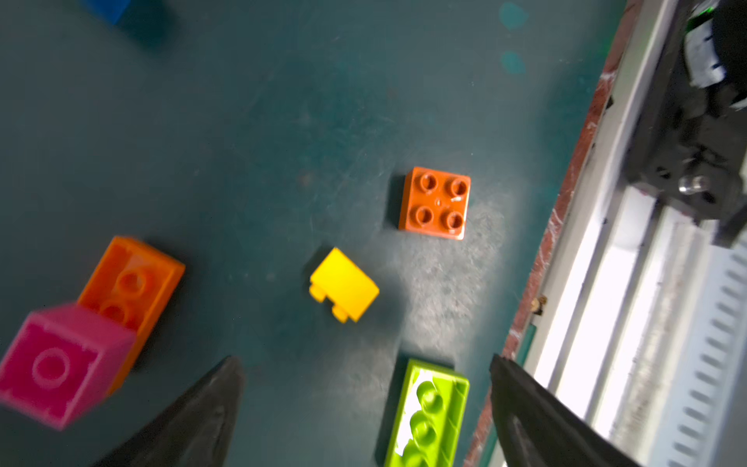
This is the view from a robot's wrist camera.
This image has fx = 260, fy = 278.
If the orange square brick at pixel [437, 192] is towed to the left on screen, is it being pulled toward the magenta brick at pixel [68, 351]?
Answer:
yes
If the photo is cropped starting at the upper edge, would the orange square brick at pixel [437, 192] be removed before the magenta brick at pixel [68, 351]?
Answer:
yes
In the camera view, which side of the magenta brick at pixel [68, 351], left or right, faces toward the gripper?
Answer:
right
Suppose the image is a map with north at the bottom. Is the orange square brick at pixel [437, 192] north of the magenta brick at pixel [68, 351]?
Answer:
no
